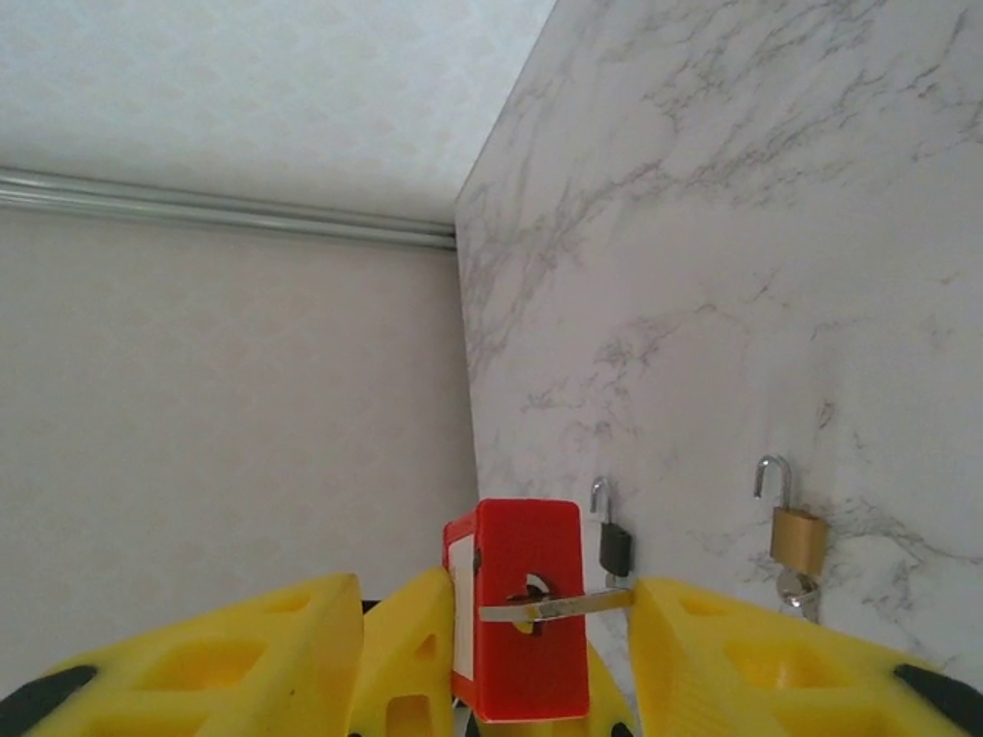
Is the pointing axis of your fingers within 1 inch of the key near [558, 608]? Yes or no? yes
